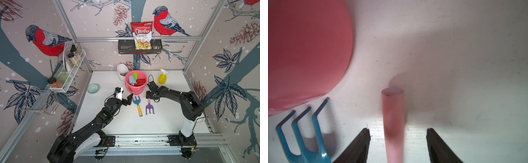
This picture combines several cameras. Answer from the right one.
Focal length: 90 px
Hand cam up/down from the gripper axis for the pink handle at <393, 113>: up
